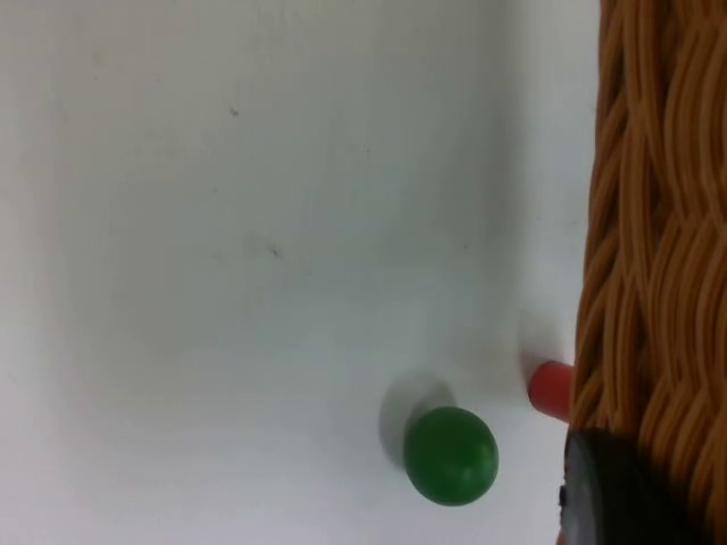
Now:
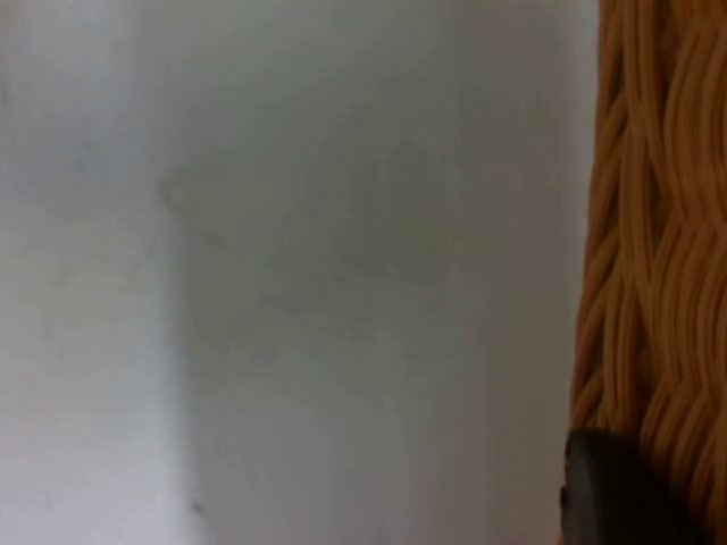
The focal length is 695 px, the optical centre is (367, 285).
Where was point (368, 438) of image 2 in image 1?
[341, 106]
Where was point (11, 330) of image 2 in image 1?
out of view
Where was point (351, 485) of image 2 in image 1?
[329, 130]
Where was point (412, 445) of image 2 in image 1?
[368, 120]
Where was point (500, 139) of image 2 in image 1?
out of view
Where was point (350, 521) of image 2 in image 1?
[327, 152]
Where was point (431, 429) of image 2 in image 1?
[381, 115]
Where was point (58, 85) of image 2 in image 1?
out of view
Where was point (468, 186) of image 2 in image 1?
out of view
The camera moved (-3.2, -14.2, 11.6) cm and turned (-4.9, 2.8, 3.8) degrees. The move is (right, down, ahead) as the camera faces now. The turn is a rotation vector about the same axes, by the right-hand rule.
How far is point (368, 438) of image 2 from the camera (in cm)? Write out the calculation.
Match in image 1: (341, 106)
Lens distortion: small
Corrected for the turn = (341, 106) rotated by (4.9, -2.8, -3.8) degrees = (292, 44)
Parallax in y = 44 − 438 = -394 px
Pixels from centre = 44 − 285 = -241 px
Depth = (focal length × move down − pixels from centre × move ahead) ÷ parallax = (695 × (-14.2) − (-241) × 11.6) ÷ (-394) = (-9869 − (-2795.6)) ÷ (-394) = -7073.4 ÷ (-394) = 18.0 cm
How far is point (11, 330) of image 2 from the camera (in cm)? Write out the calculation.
Match in image 1: out of view, so can't triangulate
Depth ≈ 13.9 cm
